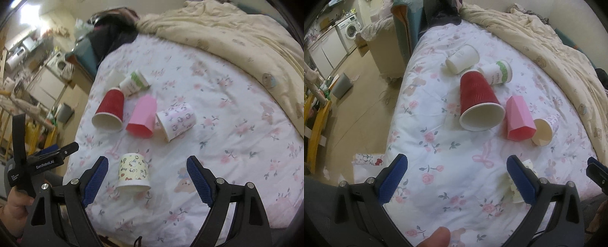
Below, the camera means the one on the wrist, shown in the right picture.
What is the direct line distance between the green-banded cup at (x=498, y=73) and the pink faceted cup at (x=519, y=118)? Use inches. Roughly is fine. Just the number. 5
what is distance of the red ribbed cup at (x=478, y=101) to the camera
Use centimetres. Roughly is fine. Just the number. 19
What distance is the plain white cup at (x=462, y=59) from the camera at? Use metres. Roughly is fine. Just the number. 0.28
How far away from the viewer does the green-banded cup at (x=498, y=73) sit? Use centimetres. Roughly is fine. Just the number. 28
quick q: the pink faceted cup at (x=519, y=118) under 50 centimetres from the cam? yes
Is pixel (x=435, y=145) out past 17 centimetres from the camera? yes
